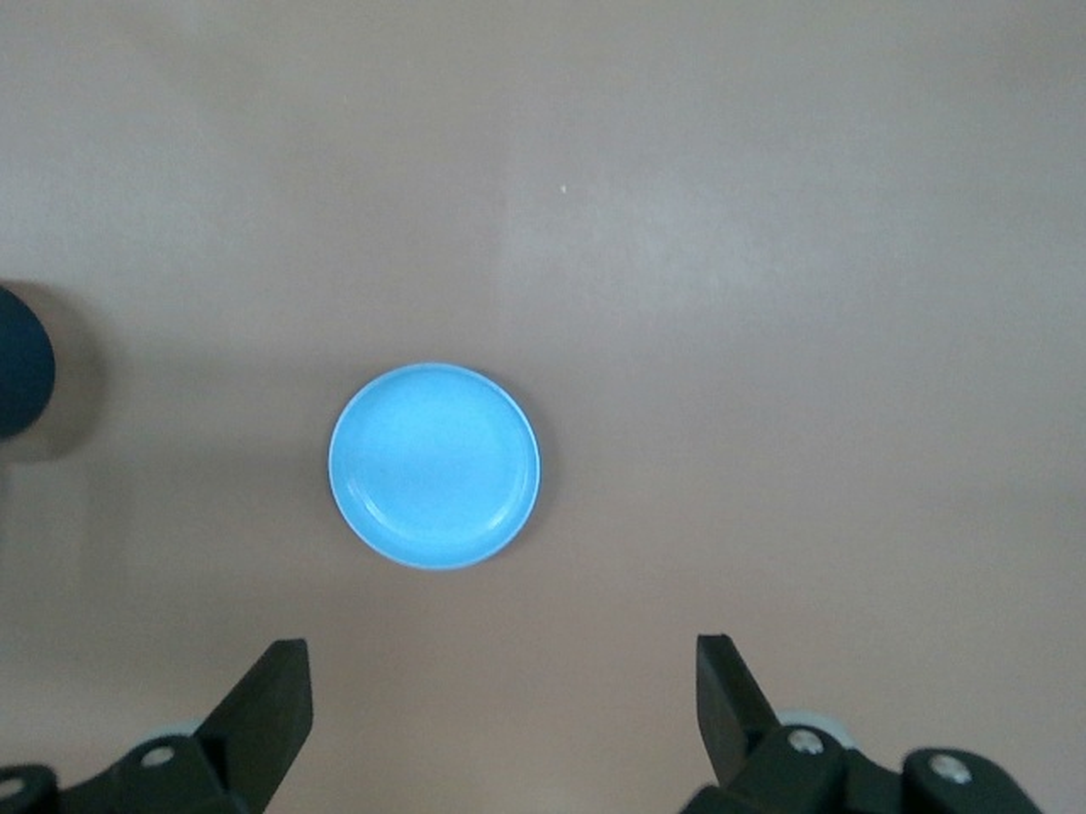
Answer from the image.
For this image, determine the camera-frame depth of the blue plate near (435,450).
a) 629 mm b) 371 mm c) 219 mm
a)
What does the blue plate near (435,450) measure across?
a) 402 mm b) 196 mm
b)
